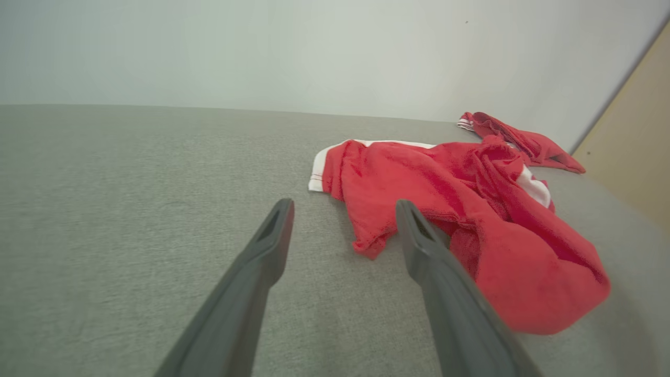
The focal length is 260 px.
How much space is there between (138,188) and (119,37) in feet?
1.375

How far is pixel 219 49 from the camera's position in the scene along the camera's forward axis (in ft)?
1.621

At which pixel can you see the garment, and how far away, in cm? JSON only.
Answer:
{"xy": [460, 210], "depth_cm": 20.1}

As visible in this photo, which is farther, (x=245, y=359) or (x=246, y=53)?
(x=246, y=53)

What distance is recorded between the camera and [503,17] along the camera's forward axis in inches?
25.40

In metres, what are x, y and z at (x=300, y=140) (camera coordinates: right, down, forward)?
(-0.044, -0.076, 0.327)

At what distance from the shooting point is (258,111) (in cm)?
39.4

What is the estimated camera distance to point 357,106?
66.3 centimetres

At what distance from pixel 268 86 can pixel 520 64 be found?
0.750m

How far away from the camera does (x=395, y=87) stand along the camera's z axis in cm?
66.7

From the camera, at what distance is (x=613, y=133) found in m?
0.955

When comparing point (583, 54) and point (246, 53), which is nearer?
point (246, 53)

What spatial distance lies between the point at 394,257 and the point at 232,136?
0.756ft

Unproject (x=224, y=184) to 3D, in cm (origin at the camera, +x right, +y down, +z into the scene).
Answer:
(-10.1, -1.4, 23.3)

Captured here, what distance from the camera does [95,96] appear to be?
46.9 centimetres

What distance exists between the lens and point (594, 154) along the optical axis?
3.364ft

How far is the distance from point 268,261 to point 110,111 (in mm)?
380
